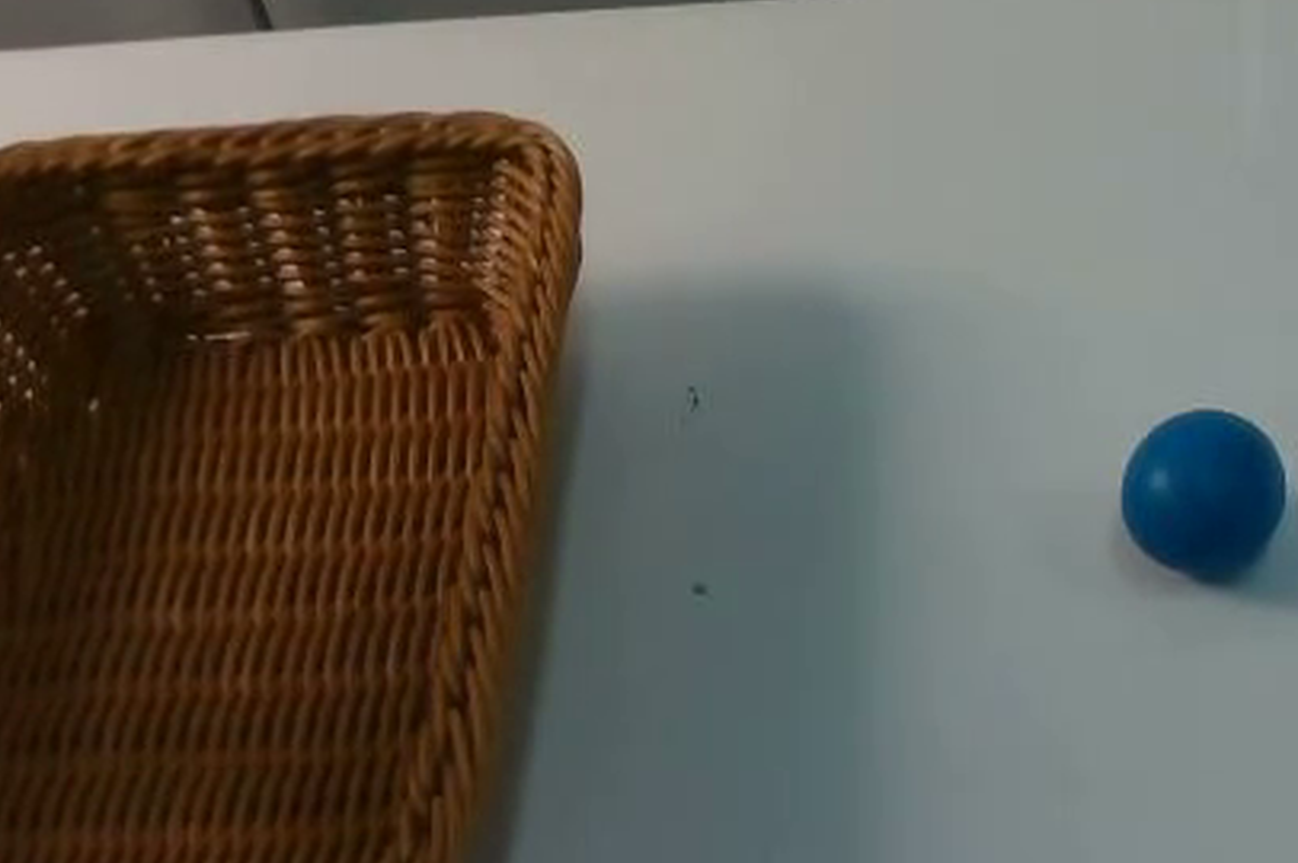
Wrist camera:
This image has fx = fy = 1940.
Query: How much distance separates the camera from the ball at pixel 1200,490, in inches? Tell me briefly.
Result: The ball at pixel 1200,490 appears at a camera distance of 19 in.
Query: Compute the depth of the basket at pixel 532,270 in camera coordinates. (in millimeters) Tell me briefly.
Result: The basket at pixel 532,270 lies at roughly 508 mm from the camera.
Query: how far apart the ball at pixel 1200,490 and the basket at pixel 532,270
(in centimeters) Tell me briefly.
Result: Going straight from the ball at pixel 1200,490 to the basket at pixel 532,270 covers 18 cm.
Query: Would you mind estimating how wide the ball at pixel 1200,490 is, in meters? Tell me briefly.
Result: The ball at pixel 1200,490 measures 0.04 m across.
